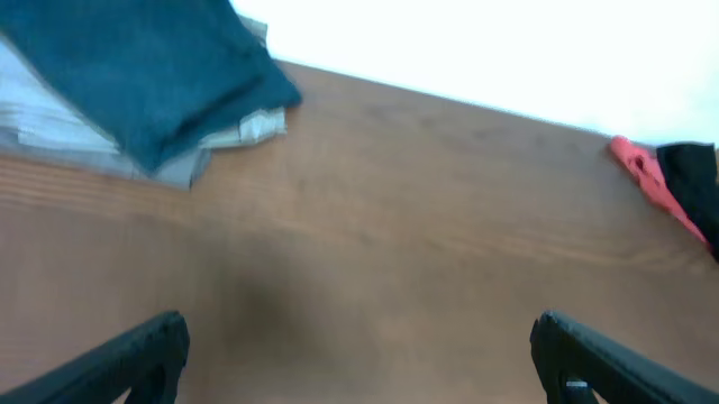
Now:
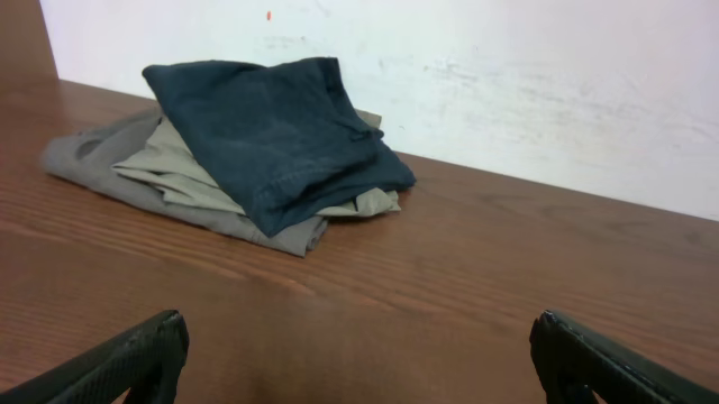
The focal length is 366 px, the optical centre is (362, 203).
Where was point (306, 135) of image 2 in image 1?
[177, 56]
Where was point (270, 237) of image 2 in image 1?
[150, 176]
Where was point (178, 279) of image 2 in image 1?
[58, 228]
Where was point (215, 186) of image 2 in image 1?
[78, 124]
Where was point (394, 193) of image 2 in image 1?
[281, 109]
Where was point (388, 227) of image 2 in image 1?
[273, 149]
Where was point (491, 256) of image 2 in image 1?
[368, 174]
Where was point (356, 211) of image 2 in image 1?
[239, 141]
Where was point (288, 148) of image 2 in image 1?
[157, 76]
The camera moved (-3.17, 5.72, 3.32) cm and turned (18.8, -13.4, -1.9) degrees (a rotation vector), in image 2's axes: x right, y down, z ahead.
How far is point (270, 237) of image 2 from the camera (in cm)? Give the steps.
Match in image 1: (150, 176)
Lens distortion: small
Corrected for the turn = (150, 176) rotated by (-18.8, 13.4, 1.9) degrees = (248, 290)
Shift in y = 290 - 237 = 53 px
Pixels from centre = 290 - 203 = 87 px
Depth = (focal length * move down - pixels from centre * move ahead) / shift = (366 * 5.72 - 87 * 3.32) / 53 = (2093.52 - 288.84) / 53 = 1804.68 / 53 = 34.1 cm
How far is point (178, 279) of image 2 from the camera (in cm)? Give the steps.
Match in image 1: (58, 228)
Lens distortion: small
Corrected for the turn = (58, 228) rotated by (-18.8, 13.4, 1.9) degrees = (164, 335)
Shift in y = 335 - 279 = 56 px
Pixels from centre = 335 - 203 = 132 px
Depth = (focal length * move down - pixels from centre * move ahead) / shift = (366 * 5.72 - 132 * 3.32) / 56 = (2093.52 - 438.24) / 56 = 1655.28 / 56 = 29.6 cm
